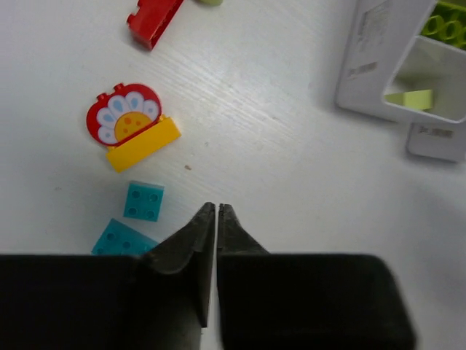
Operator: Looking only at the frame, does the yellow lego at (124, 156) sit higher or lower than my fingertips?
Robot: Higher.
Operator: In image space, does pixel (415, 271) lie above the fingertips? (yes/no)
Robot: No.
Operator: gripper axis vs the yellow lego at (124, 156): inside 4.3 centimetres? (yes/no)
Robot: No.
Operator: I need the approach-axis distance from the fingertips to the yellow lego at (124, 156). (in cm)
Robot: 8.4 centimetres.
